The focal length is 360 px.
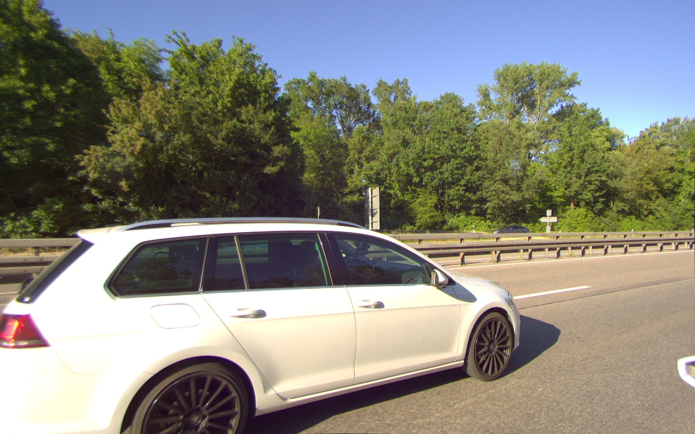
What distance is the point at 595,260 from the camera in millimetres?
12825

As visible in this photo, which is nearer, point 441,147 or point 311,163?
point 441,147

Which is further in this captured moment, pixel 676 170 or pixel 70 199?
pixel 676 170

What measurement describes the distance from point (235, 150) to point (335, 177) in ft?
152

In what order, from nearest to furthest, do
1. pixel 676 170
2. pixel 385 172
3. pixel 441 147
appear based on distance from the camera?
pixel 441 147 < pixel 385 172 < pixel 676 170

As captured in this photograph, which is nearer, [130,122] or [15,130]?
[130,122]

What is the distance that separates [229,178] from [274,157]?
319 centimetres

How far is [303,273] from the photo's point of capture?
3.24m

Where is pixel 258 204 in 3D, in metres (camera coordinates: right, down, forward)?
(-6.33, -1.04, 24.77)

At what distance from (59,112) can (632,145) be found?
75.9 m

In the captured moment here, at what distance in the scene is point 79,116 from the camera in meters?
20.3

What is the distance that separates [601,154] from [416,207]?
88.2ft

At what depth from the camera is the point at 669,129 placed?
71.7m

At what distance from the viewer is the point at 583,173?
170 ft

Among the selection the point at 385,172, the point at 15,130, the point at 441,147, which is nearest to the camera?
the point at 15,130

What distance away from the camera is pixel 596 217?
54155 mm

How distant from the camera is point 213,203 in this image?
23.2m

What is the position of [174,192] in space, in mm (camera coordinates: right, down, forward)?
(-11203, -1659, 22737)

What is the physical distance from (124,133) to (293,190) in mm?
11764

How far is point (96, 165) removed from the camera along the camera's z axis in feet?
60.5

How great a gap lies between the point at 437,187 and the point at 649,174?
41.2 metres

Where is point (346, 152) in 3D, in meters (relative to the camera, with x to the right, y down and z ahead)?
(-0.64, -10.22, 56.28)

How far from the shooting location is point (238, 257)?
7.74ft
